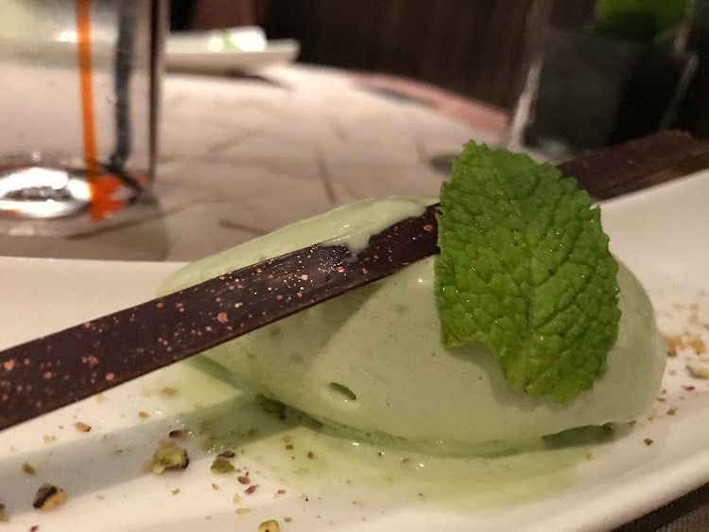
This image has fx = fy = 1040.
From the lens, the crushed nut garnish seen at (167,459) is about 5 in away.
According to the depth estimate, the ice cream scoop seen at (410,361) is 6 in from the camera.
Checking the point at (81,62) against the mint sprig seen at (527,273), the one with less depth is the mint sprig seen at (527,273).
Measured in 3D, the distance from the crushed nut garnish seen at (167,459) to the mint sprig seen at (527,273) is 2 in.
